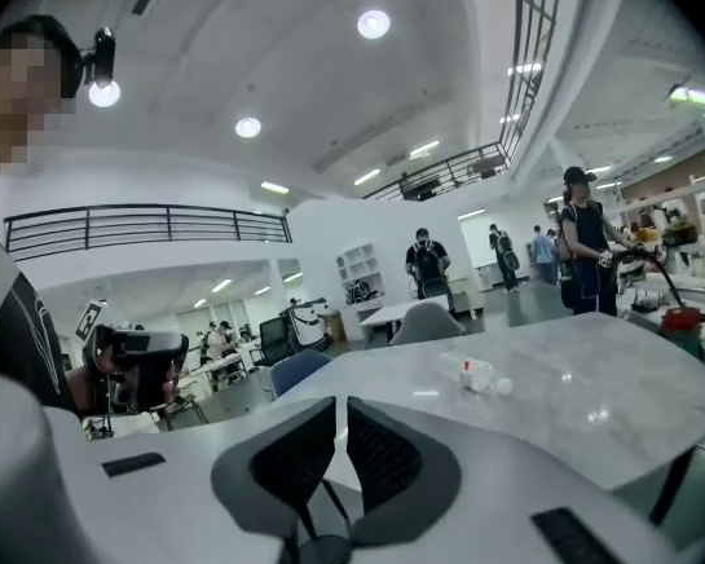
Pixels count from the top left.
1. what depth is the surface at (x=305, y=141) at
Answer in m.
5.50
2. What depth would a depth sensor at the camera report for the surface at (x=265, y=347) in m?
2.29
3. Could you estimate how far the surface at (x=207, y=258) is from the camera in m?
3.22
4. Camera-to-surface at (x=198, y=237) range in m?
3.28
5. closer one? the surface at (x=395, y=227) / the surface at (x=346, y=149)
surface at (x=395, y=227)
